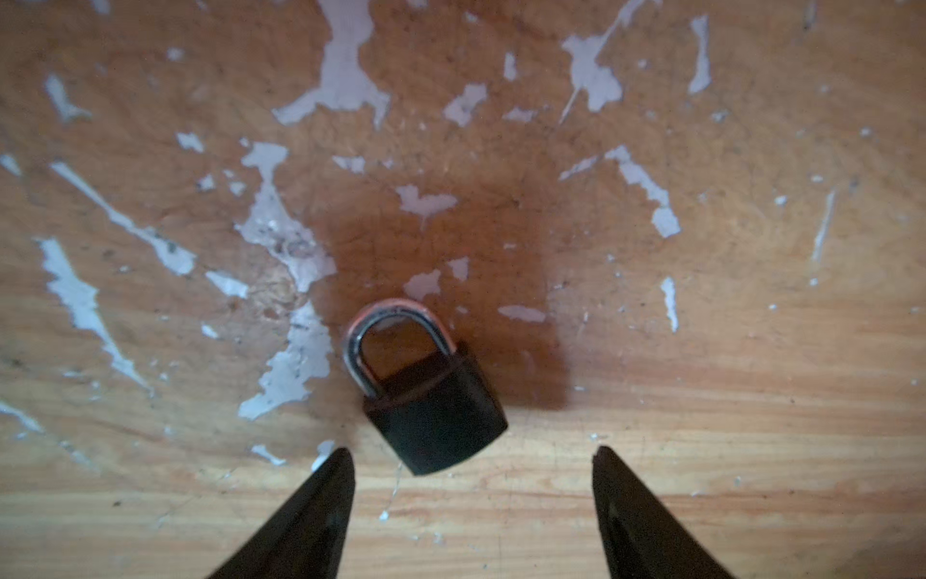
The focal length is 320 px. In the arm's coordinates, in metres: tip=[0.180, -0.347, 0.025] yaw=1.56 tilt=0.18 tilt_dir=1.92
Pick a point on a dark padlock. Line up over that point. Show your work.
Dark padlock: pixel (435, 411)
Spot straight below the gripper: (467, 466)
Gap right in the picture ~ -0.008 m
Gap up in the picture ~ 0.020 m
Picture right, in the arm's axes = (cos(yaw), sin(yaw)) = (cos(1.56), sin(1.56)) = (0.011, 1.000)
Picture up, in the arm's axes = (-sin(yaw), cos(yaw)) = (-1.000, 0.011)
Move = gap right * picture right + gap up * picture up = -0.008 * (0.011, 1.000) + 0.020 * (-1.000, 0.011) = (-0.020, -0.008) m
Goal = tip + move = (0.180, -0.347) + (-0.020, -0.008) = (0.160, -0.355) m
Length of the move = sqrt((-0.020)**2 + (-0.008)**2) = 0.022 m
Lined up before moving (within 0.02 m)? 0.022 >= 0.02, so no
